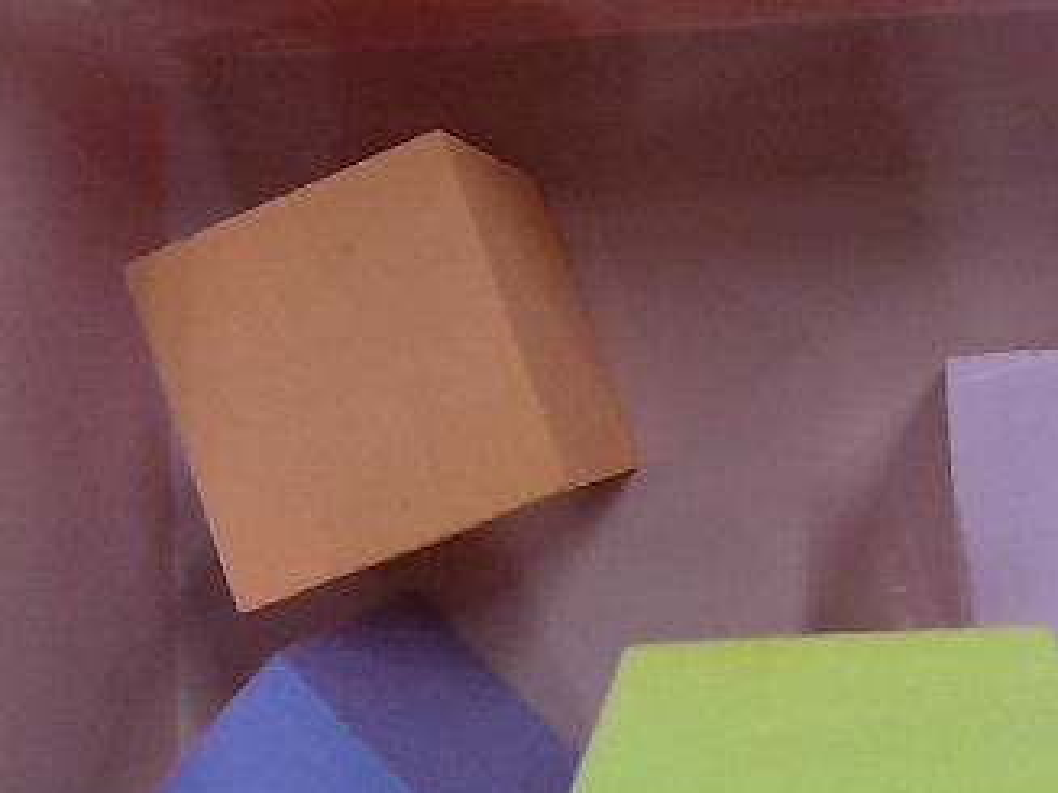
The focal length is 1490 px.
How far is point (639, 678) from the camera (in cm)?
17.9
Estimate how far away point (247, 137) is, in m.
0.316
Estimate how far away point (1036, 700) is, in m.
0.164
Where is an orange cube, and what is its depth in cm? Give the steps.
Position in the image: (380, 360)
Opposite edges: (309, 185), (440, 537)
Size in the image = √((440 − 309)² + (537 − 185)²) = 376 px
Physical size ≈ 6.3 cm
Distance = focal length × physical size ÷ size in the image = 1490 × 6.3 ÷ 376 = 25.0 cm
